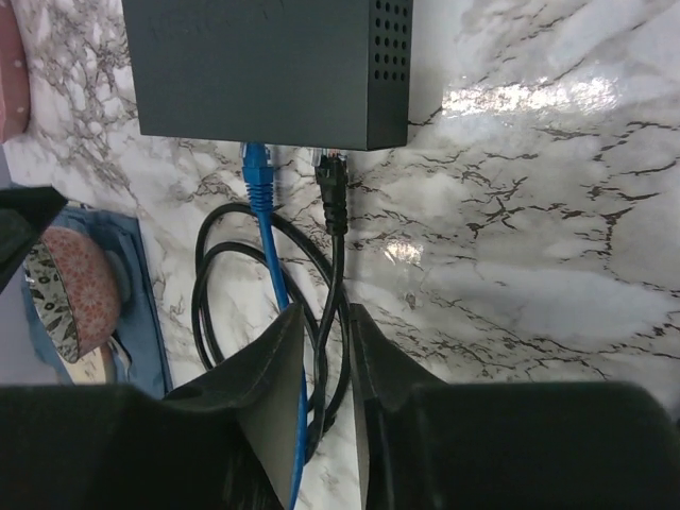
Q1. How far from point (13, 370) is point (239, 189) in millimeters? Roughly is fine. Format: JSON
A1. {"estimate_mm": 647}

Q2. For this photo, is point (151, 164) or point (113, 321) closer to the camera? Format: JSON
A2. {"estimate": "point (151, 164)"}

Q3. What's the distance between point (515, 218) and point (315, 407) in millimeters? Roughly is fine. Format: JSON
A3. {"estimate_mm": 136}

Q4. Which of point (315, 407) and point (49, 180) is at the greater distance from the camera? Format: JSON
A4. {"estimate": "point (49, 180)"}

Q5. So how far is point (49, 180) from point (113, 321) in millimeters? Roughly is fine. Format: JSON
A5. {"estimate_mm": 210}

